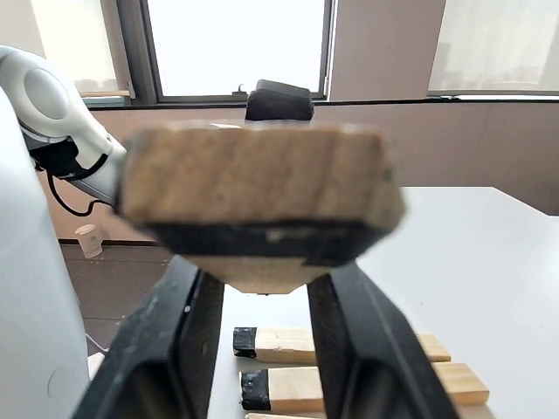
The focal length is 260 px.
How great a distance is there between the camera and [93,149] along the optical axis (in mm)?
301

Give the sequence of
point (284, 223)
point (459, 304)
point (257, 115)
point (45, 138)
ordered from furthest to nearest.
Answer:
point (459, 304)
point (45, 138)
point (257, 115)
point (284, 223)

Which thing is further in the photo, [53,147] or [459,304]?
[459,304]

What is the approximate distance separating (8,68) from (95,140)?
0.092m

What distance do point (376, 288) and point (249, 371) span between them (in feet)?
0.904

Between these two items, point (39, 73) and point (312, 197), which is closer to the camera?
point (312, 197)

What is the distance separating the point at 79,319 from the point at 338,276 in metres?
0.281

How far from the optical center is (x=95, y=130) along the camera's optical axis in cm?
29.8

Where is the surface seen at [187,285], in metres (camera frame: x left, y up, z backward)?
(0.022, -0.015, -0.067)

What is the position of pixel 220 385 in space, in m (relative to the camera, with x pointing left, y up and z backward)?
(0.057, -0.169, -0.278)

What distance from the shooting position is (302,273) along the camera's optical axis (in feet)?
0.207

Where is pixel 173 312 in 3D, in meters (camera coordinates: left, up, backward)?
(0.023, -0.020, -0.060)

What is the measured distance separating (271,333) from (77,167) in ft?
0.971

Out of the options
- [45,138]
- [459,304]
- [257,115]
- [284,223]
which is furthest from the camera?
[459,304]

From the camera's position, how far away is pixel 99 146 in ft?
0.998

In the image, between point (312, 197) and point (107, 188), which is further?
point (107, 188)

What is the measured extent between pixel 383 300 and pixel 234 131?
0.051m

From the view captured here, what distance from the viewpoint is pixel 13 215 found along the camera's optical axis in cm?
17.5

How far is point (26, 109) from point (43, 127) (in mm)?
19

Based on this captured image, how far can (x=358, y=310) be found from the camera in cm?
6.2

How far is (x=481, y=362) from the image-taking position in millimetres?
294

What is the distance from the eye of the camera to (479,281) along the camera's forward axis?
41.5 centimetres

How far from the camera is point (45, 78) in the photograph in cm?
24.2
